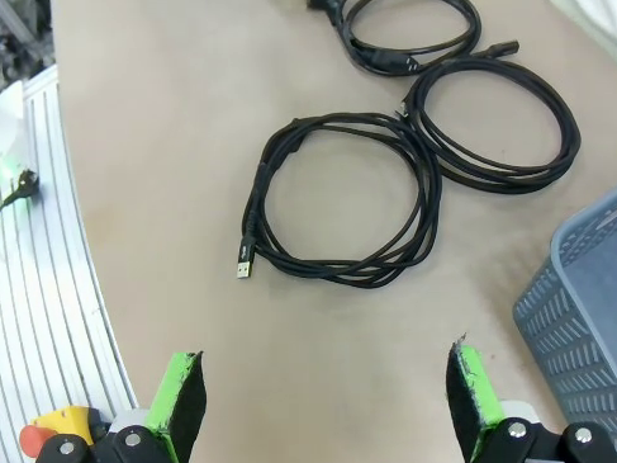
Of the spot at (579, 462) and the spot at (290, 360), the camera is farther from the spot at (290, 360).
The vector from the spot at (224, 430) to the spot at (280, 13) has a length of 17.8 in.
The spot at (280, 13) appears at a camera distance of 19.9 in.
Between the spot at (449, 349) and the spot at (180, 436), the lens is nearest to the spot at (180, 436).
The spot at (224, 430) is at a depth of 13.3 in.
